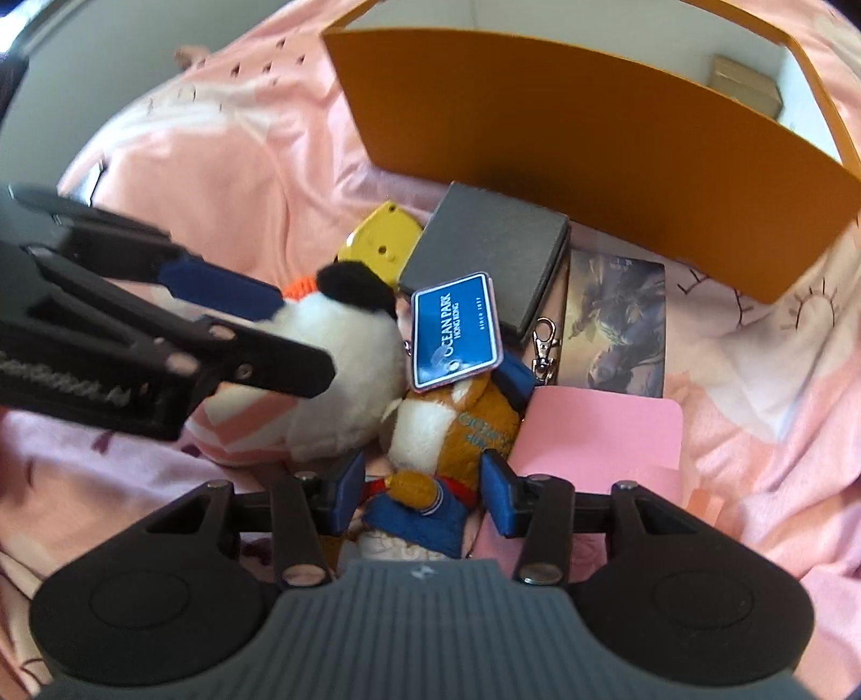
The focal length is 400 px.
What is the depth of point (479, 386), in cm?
16.1
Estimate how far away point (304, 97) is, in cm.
32.1
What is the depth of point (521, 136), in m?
0.184
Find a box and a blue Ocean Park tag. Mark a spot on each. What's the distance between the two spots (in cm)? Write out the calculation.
Box: pixel (587, 110), depth ~ 14.8 cm
Blue Ocean Park tag: pixel (456, 324), depth ~ 17.4 cm
Offset across the image ~ 11.7 cm
Depth offset = 17.4 - 14.8 = 2.6 cm
Straight-line distance = sqrt(offset across the image**2 + depth offset**2) = sqrt(11.7**2 + 2.6**2) = 12.0 cm
